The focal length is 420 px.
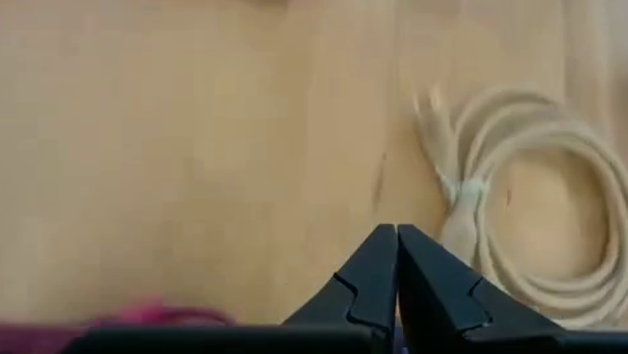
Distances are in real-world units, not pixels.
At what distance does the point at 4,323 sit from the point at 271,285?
10.5 centimetres

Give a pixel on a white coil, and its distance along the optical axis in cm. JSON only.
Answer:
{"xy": [545, 224], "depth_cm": 26.5}

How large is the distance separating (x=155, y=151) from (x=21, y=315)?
0.084 metres

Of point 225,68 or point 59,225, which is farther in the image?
point 225,68

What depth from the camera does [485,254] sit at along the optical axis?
0.246 meters

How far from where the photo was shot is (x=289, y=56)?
9.31 inches

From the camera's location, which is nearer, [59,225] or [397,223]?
[59,225]

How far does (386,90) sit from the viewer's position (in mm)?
250

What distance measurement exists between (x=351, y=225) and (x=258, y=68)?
0.099 meters

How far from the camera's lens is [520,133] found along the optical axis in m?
0.274

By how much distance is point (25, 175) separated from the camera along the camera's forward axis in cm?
19.0

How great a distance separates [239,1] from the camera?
23.5cm

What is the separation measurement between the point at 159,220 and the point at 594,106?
313 millimetres

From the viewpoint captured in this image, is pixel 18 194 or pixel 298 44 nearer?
pixel 18 194

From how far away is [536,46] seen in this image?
296 mm

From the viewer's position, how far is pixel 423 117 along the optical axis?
0.254m

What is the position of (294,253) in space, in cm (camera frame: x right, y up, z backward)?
(-0.9, -3.8, -21.4)

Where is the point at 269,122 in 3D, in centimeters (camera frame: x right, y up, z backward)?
(-2.3, 2.9, -22.5)
